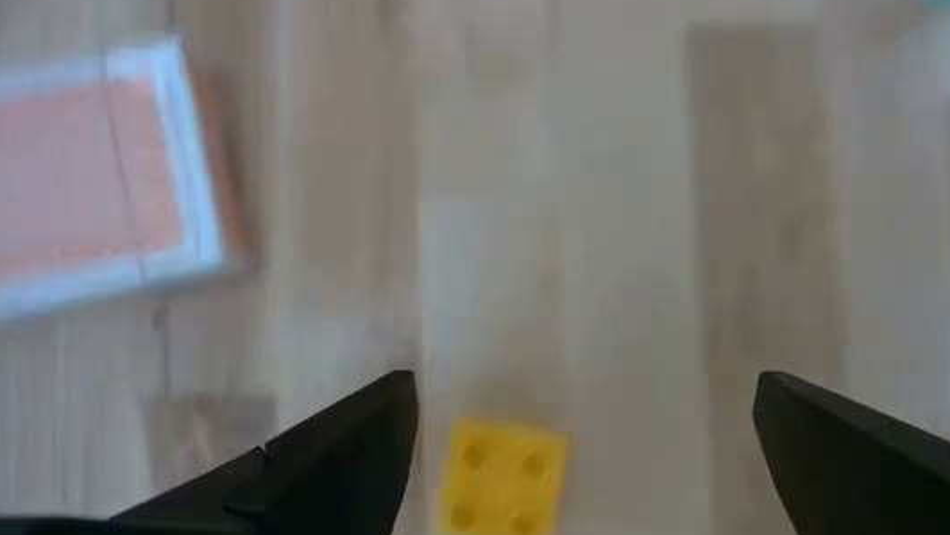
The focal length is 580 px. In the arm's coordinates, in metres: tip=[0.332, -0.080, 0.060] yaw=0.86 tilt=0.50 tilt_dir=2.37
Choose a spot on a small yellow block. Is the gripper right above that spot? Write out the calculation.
Small yellow block: at (503, 484)
Spot straight below the gripper: (567, 397)
Offset right in the picture ≈ -0.019 m
Offset up in the picture ≈ -0.023 m
Picture right, in the arm's axes = (cos(yaw), sin(yaw)) = (cos(0.86), sin(0.86)) = (0.652, 0.758)
Picture up, in the arm's axes = (-sin(yaw), cos(yaw)) = (-0.758, 0.652)
Move = offset right · picture right + offset up · picture up = -0.019 · (0.652, 0.758) + (-0.023) · (-0.758, 0.652) = (0.005, -0.029) m
Goal = tip + move = (0.332, -0.080) + (0.005, -0.029) = (0.337, -0.109) m
Length of the move = √(0.005² + (-0.029)²) = 0.029 m
Lined up (within 0.02 m)? 0.029 ≥ 0.02, so no
